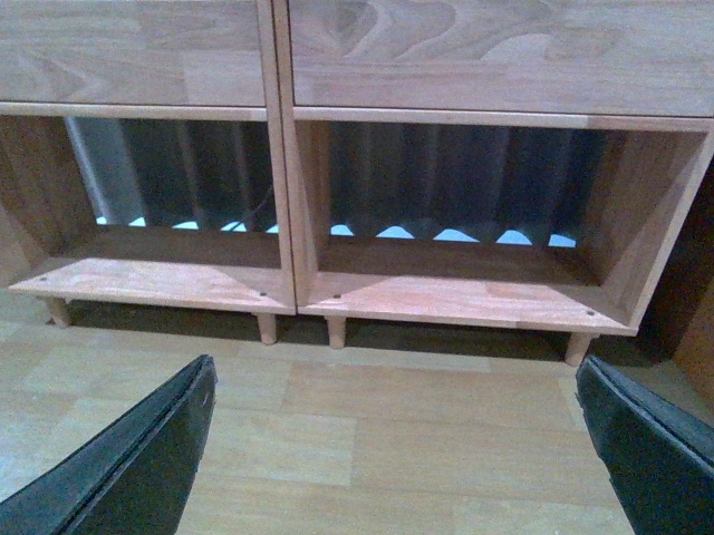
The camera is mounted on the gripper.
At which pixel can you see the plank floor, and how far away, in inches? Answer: 391,436, 29in
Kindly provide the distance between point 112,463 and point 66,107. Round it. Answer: 30in
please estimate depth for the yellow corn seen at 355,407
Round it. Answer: No yellow corn in view, so I can't say.
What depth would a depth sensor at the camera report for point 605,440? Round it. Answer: 4in
